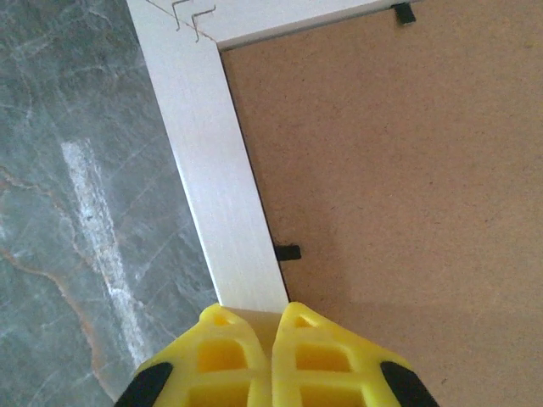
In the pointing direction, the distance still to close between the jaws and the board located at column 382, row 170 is 2.4 centimetres.
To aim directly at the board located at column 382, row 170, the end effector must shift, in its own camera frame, up.
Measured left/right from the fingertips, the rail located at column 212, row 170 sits 1.8 centimetres to the left.
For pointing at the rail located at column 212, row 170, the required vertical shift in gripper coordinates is up.
